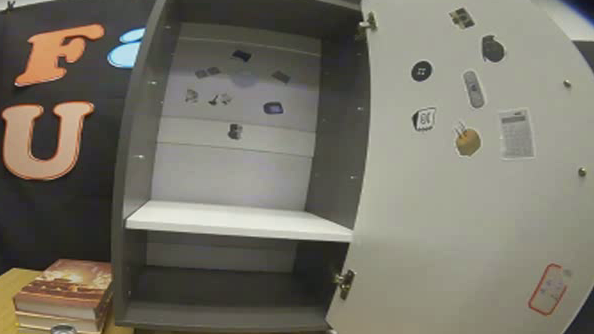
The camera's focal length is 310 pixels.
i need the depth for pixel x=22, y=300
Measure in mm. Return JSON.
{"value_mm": 328}
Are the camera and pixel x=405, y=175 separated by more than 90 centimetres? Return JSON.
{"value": false}
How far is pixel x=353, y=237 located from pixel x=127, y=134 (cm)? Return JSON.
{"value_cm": 40.9}
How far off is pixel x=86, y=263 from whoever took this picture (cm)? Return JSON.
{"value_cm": 56.5}
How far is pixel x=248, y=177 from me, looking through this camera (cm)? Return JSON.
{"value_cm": 76.9}
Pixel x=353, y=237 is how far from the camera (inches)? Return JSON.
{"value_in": 20.2}
